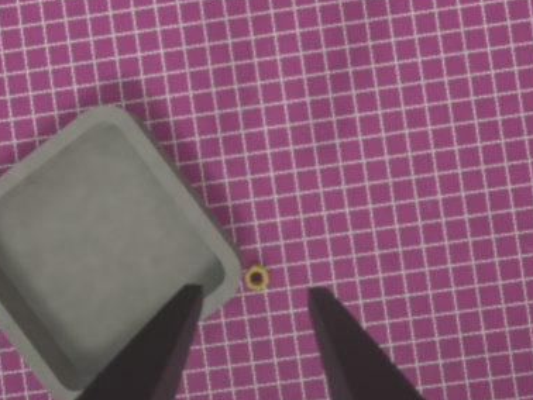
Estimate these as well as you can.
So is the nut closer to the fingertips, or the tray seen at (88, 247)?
The nut.
